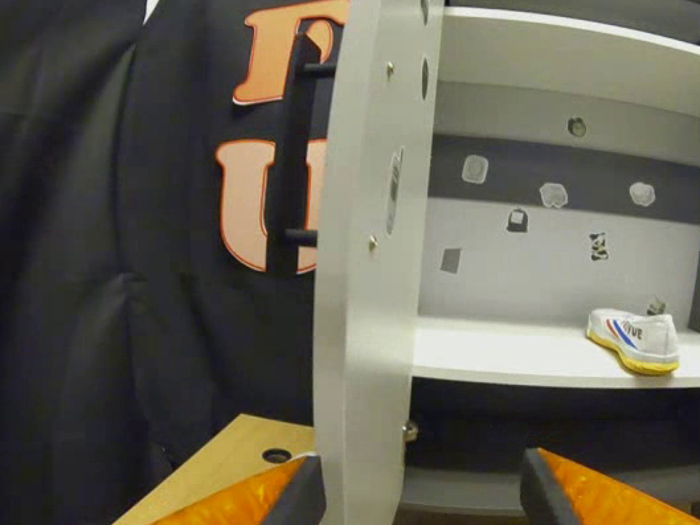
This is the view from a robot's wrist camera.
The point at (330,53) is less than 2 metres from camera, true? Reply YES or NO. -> YES.
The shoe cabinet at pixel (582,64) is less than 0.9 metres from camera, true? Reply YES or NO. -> YES.
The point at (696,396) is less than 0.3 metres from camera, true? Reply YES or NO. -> NO.
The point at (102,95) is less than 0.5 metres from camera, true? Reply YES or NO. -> NO.
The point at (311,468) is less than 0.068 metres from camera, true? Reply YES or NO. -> NO.
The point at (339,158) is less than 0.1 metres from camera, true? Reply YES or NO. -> NO.
